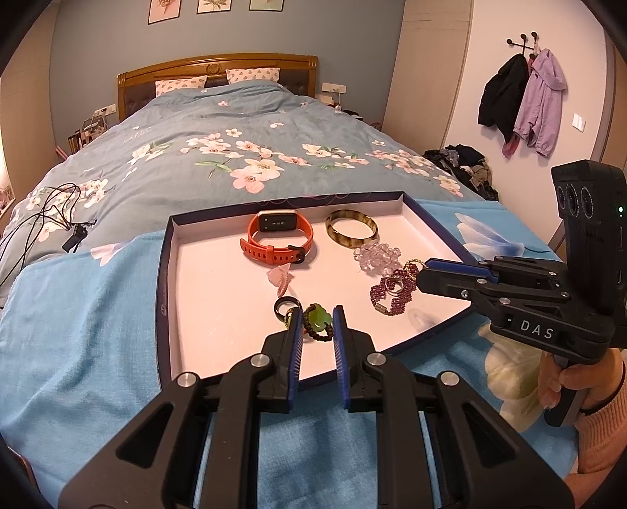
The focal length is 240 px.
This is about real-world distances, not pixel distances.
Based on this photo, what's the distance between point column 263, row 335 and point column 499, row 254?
339 mm
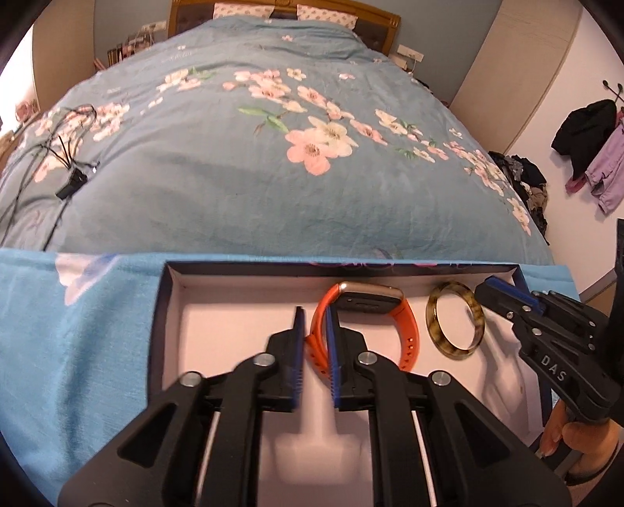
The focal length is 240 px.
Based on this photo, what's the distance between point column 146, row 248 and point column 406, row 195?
357 mm
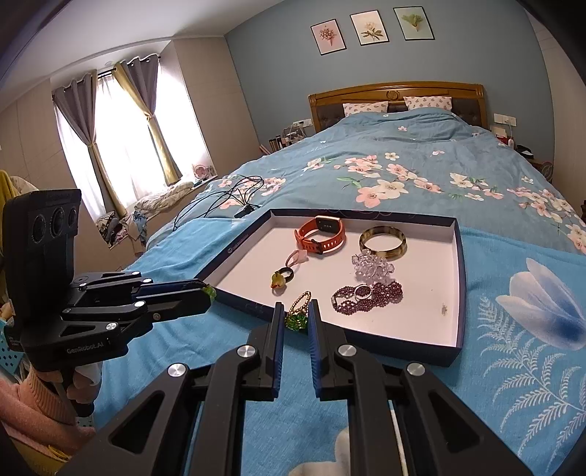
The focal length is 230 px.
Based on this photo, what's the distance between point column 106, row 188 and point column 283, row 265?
2359 mm
